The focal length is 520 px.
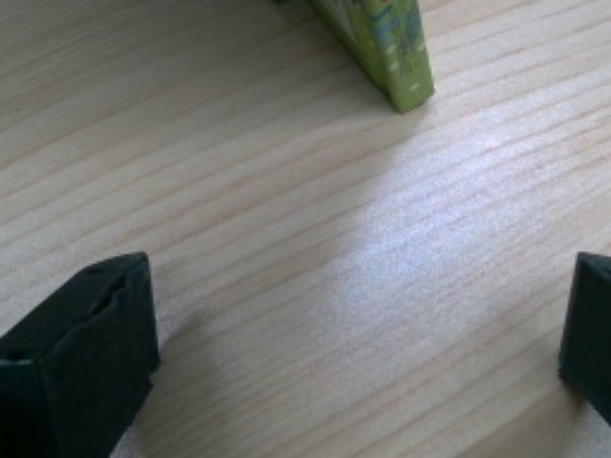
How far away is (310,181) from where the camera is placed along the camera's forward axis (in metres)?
0.123

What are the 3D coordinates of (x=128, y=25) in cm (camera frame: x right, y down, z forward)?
(-5.1, -5.8, 15.2)

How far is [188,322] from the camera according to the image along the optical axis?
0.346 ft

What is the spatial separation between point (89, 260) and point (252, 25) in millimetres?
82

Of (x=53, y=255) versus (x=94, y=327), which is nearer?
(x=94, y=327)

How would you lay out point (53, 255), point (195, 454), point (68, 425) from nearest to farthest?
point (68, 425)
point (195, 454)
point (53, 255)

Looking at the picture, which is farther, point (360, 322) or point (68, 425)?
point (360, 322)

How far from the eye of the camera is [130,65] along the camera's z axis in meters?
0.144

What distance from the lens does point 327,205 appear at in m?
0.119

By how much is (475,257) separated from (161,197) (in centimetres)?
7.2

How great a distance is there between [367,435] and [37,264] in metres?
0.078

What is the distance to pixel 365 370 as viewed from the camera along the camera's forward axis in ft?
0.328

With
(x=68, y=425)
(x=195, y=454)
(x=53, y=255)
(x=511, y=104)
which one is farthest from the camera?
(x=511, y=104)

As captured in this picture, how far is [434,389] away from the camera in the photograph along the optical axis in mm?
98

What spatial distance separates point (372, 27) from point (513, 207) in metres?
0.051

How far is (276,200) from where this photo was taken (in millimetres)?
120

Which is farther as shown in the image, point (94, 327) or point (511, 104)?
point (511, 104)

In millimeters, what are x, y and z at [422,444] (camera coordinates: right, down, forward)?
(21, 40, 93)

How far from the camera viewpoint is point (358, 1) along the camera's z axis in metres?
0.104

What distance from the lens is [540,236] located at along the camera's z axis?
0.376ft

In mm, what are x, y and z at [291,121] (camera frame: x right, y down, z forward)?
(-4, -27, 132)

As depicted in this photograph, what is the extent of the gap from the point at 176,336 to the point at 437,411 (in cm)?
5.3
